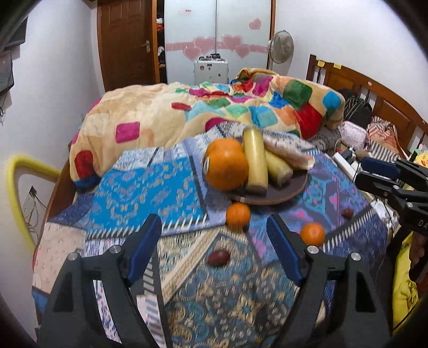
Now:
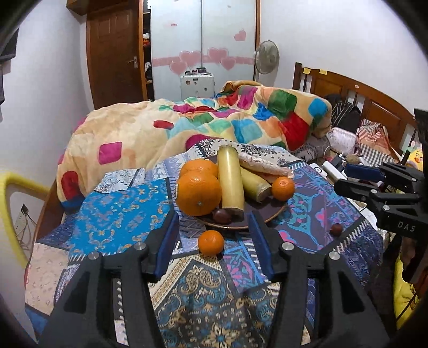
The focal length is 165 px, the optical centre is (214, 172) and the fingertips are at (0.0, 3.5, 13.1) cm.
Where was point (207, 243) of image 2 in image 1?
[235, 216]
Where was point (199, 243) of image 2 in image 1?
[227, 216]
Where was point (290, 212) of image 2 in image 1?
[307, 193]
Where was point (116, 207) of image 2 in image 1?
[139, 183]
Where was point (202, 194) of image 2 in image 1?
[232, 169]
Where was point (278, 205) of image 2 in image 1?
[298, 186]
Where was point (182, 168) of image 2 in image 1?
[209, 146]
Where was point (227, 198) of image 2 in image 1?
[253, 175]
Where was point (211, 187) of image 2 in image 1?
[240, 164]
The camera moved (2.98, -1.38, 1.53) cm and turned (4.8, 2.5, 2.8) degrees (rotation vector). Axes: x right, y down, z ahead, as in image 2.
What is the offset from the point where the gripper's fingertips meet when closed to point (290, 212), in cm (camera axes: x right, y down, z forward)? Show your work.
Match in image 1: (307, 193)
Lens distortion: too large to triangulate
Estimated depth ≈ 24.3 cm
Right of the camera ≈ 12.3 cm
Down from the camera ≈ 6.5 cm
Offset = (right, down, depth) - fingertips = (12.3, 6.5, 24.3) - (0.0, 3.5, 13.1) = (12.3, 3.0, 11.2) cm
Would closing now pinch that exact spot? no
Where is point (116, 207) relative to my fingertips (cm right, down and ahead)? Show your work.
Match in image 1: (139, 183)
Lens distortion: too large to triangulate
Estimated depth ≈ 25.2 cm
Right of the camera ≈ -17.5 cm
Down from the camera ≈ 6.2 cm
Offset = (right, down, depth) - fingertips = (-17.5, 6.2, 25.2) - (0.0, 3.5, 13.1) = (-17.5, 2.7, 12.1) cm
Would closing now pinch that exact spot? no
